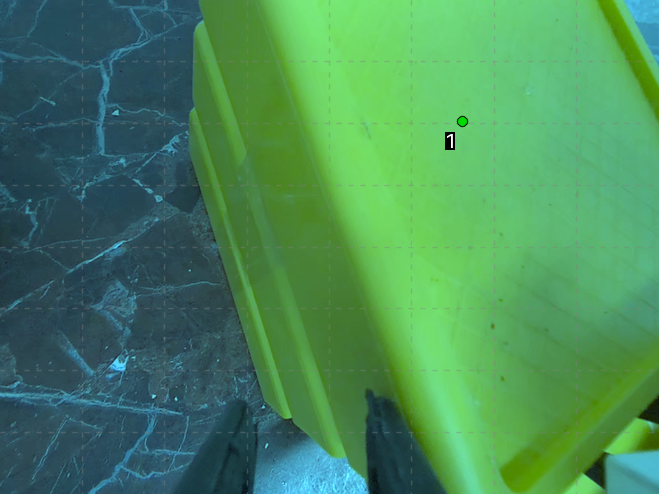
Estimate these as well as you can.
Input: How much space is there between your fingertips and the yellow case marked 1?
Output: approximately 3.8 in
